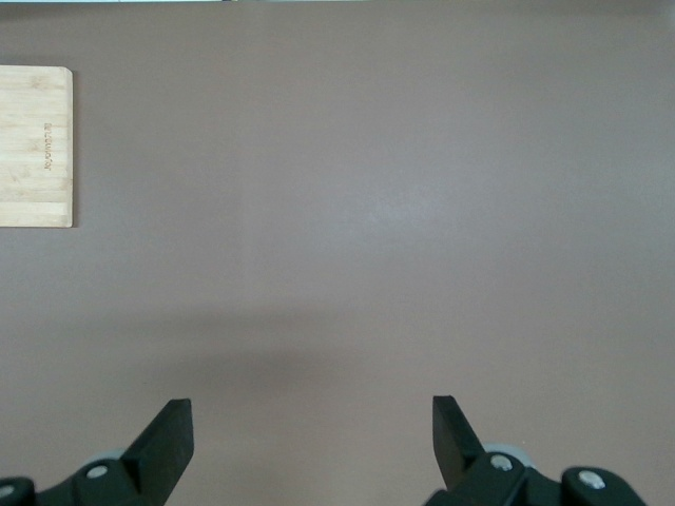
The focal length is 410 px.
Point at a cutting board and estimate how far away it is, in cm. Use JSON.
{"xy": [36, 94], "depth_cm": 60.3}
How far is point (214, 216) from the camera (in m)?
0.629
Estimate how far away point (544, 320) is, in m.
0.640
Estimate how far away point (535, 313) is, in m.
0.640
